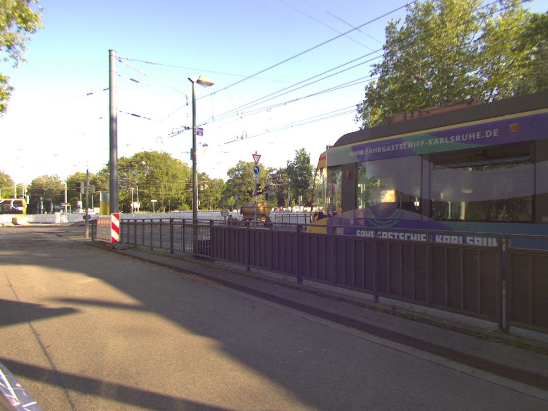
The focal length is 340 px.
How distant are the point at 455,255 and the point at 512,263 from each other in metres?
0.51

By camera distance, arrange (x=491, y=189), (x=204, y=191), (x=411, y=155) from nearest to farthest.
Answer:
(x=491, y=189)
(x=411, y=155)
(x=204, y=191)

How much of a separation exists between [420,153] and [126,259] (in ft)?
26.2

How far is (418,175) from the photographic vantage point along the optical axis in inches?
263

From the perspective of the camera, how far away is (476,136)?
591 cm

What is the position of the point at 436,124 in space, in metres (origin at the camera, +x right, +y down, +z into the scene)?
(3.13, -1.52, 6.59)

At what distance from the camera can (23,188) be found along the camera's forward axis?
60.6 m

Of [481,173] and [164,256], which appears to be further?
[164,256]

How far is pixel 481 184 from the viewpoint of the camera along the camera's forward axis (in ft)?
19.2

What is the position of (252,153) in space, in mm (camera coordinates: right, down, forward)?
(-1534, -3569, 24026)

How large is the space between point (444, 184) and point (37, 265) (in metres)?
9.85

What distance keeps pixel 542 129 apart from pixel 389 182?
265cm

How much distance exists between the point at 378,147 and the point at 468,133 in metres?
1.77

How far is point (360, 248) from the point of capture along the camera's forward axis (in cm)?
463

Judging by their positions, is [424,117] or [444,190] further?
[424,117]

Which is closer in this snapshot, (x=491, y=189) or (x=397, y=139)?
(x=491, y=189)

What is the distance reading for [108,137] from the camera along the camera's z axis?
14.7 meters

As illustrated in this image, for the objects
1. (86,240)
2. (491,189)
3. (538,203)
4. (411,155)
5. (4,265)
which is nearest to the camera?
(538,203)

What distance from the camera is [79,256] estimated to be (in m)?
10.6

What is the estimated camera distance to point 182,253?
9.14 meters

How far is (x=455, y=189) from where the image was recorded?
619 centimetres

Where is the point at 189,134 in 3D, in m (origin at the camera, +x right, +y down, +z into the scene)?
(-2.16, -1.75, 8.69)

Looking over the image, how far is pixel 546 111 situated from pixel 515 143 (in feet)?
1.88
